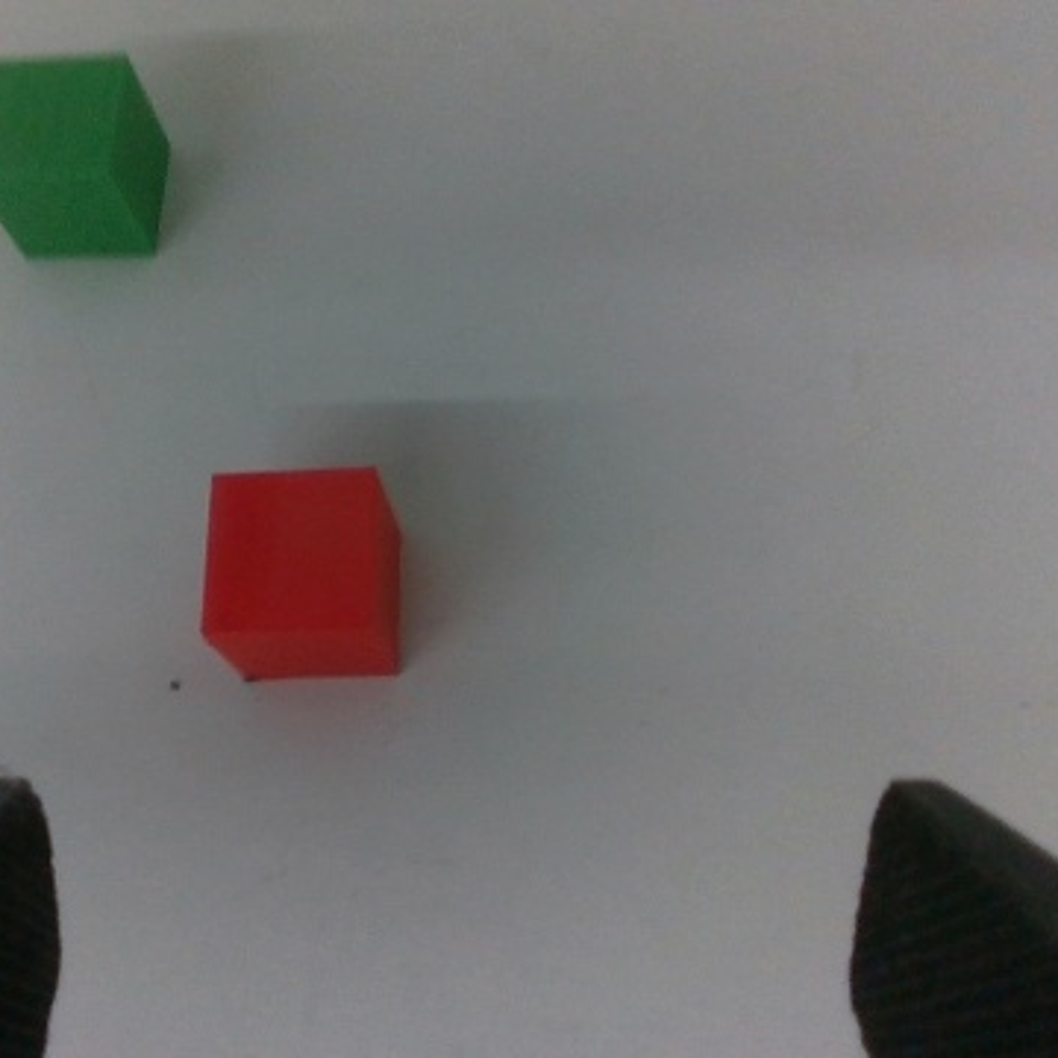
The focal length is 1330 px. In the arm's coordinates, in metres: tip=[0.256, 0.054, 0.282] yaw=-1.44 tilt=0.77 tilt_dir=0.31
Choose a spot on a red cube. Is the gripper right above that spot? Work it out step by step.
Red cube: pixel (304, 571)
Spot straight below the gripper: (580, 1029)
Offset right in the picture ≈ -0.068 m
Offset up in the picture ≈ 0.115 m
Picture right, in the arm's axes = (cos(yaw), sin(yaw)) = (cos(-1.44), sin(-1.44)) = (0.130, -0.991)
Picture up, in the arm's axes = (-sin(yaw), cos(yaw)) = (0.991, 0.130)
Move = offset right × picture right + offset up × picture up = -0.068 × (0.130, -0.991) + 0.115 × (0.991, 0.130) = (0.105, 0.082) m
Goal = tip + move = (0.256, 0.054) + (0.105, 0.082) = (0.361, 0.136) m
Distance to move = √(0.105² + 0.082²) = 0.133 m
Lined up (within 0.02 m)? 0.133 ≥ 0.02, so no
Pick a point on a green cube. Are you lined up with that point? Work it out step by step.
Green cube: pixel (72, 160)
Spot straight below the gripper: (580, 1029)
Offset right in the picture ≈ -0.150 m
Offset up in the picture ≈ 0.265 m
Picture right, in the arm's axes = (cos(yaw), sin(yaw)) = (cos(-1.44), sin(-1.44)) = (0.130, -0.991)
Picture up, in the arm's axes = (-sin(yaw), cos(yaw)) = (0.991, 0.130)
Move = offset right × picture right + offset up × picture up = -0.150 × (0.130, -0.991) + 0.265 × (0.991, 0.130) = (0.243, 0.183) m
Goal = tip + move = (0.256, 0.054) + (0.243, 0.183) = (0.499, 0.237) m
Distance to move = √(0.243² + 0.183²) = 0.304 m
Lined up (within 0.02 m)? 0.304 ≥ 0.02, so no
